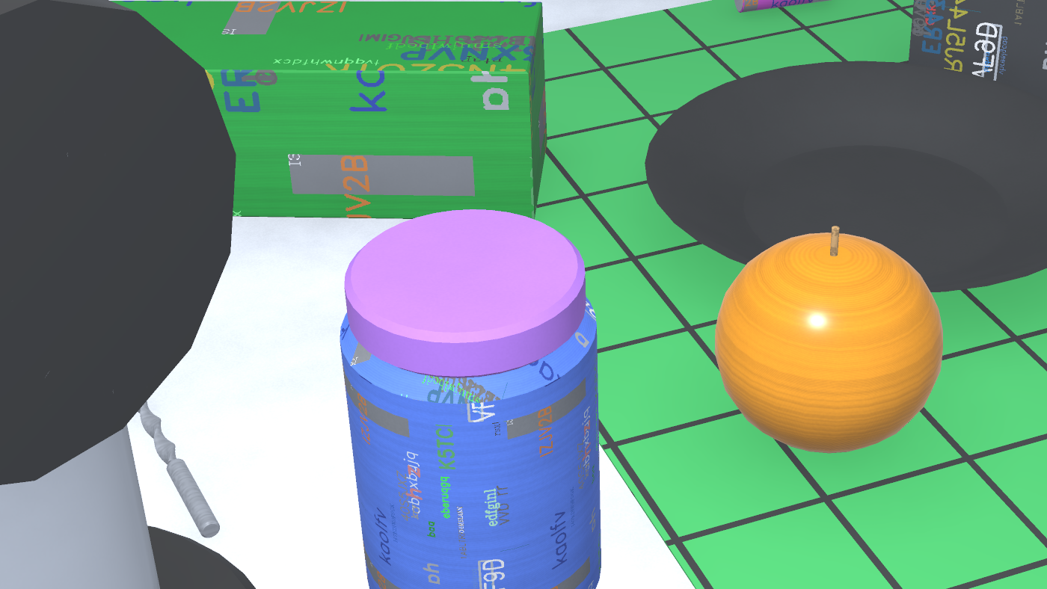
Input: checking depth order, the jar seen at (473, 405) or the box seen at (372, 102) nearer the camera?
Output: jar
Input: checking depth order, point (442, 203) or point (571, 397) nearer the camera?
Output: point (571, 397)
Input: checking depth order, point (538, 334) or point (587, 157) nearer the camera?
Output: point (538, 334)
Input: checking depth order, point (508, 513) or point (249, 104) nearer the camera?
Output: point (508, 513)
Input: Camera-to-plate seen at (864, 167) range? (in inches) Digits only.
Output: 30
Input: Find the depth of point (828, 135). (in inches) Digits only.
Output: 31
